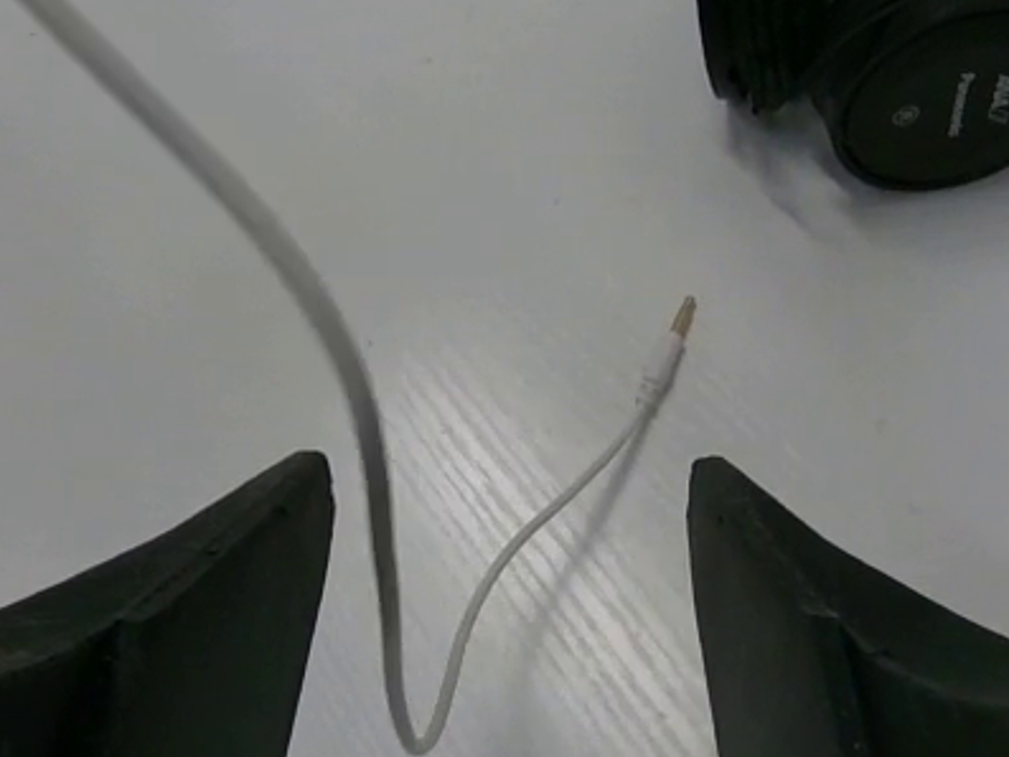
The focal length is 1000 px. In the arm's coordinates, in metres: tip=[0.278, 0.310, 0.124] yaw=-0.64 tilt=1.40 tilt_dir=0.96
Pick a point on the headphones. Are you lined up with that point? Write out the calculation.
Headphones: at (941, 59)
Spot straight below the gripper: (598, 652)
Offset right in the picture ≈ 0.095 m
Offset up in the picture ≈ 0.125 m
Picture right, in the arm's axes = (cos(yaw), sin(yaw)) = (cos(-0.64), sin(-0.64)) = (0.802, -0.597)
Picture up, in the arm's axes = (-sin(yaw), cos(yaw)) = (0.597, 0.802)
Move = offset right × picture right + offset up × picture up = 0.095 × (0.802, -0.597) + 0.125 × (0.597, 0.802) = (0.151, 0.044) m
Goal = tip + move = (0.278, 0.310) + (0.151, 0.044) = (0.429, 0.354) m
Distance to move = √(0.151² + 0.044²) = 0.157 m
Lined up (within 0.02 m)? 0.157 ≥ 0.02, so no
